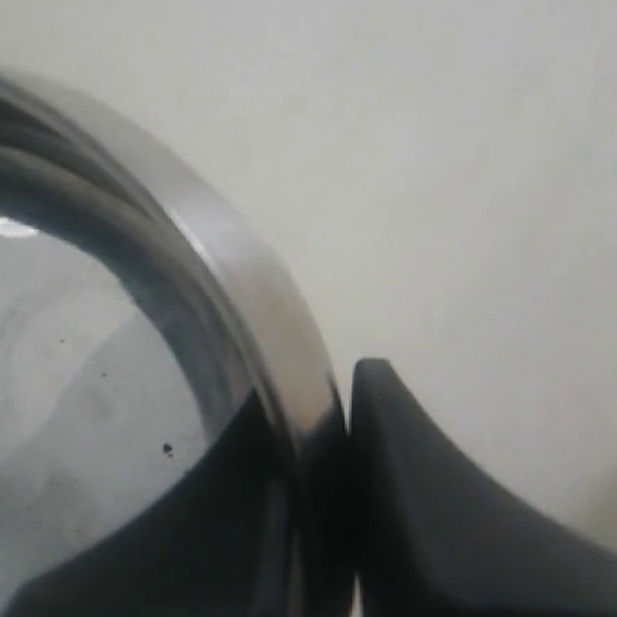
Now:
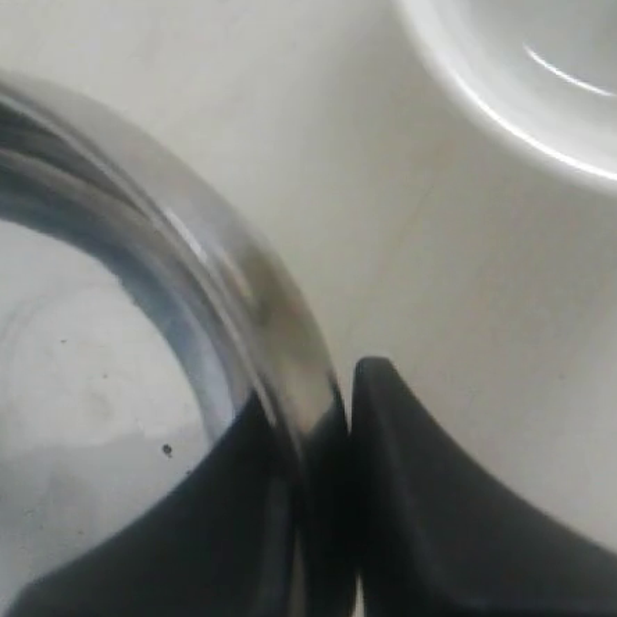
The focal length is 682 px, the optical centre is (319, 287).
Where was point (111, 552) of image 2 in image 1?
on the gripper
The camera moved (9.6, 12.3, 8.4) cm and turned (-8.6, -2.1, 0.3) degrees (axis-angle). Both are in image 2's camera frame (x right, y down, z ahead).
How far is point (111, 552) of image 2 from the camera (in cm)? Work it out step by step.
In image 1: it moves with the camera, so can't triangulate
Depth by eye ≈ 6.8 cm
